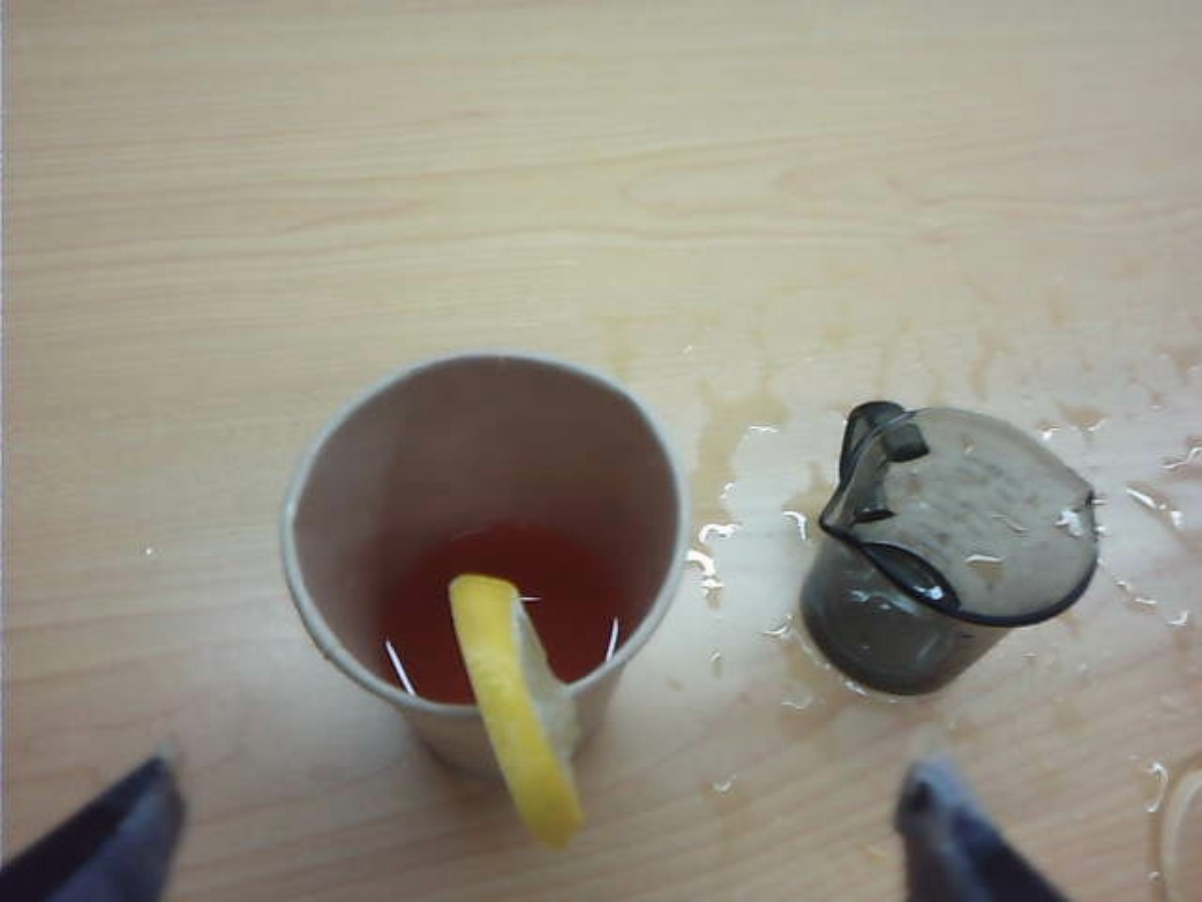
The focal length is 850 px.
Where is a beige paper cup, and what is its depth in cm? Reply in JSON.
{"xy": [357, 472], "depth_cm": 17.0}
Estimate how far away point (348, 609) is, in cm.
17.4
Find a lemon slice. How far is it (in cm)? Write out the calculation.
Pixel: (515, 707)
Opposite edges: (478, 576), (574, 835)
Apparent size = √((574 − 478)² + (835 − 576)²) = 276 px
Real size ≈ 4.1 cm
Depth = focal length × real size ÷ apparent size = 850 × 4.1 ÷ 276 = 12.6 cm
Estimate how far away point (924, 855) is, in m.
0.09
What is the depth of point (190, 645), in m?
0.23
